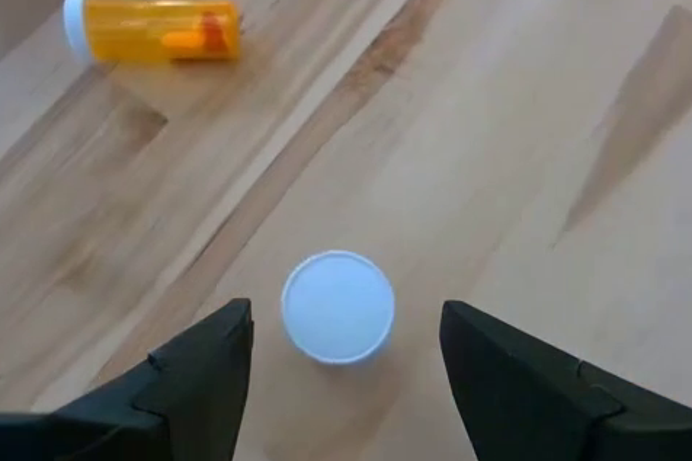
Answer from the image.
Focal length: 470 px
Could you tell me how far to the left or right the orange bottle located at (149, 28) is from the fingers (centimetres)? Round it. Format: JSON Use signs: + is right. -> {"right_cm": -7}
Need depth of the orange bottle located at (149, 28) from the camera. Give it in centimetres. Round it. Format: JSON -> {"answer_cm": 18}
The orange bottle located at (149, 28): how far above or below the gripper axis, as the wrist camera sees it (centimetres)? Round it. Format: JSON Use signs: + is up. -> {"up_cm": 7}
